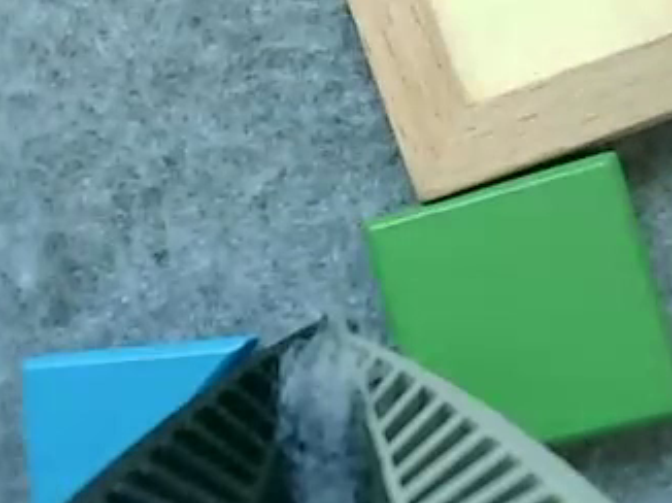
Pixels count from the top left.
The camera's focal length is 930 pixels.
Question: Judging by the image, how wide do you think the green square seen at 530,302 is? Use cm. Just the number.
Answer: 3.3

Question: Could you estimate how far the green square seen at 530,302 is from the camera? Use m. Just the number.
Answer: 0.120

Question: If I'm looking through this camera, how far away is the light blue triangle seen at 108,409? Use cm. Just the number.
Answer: 12.9

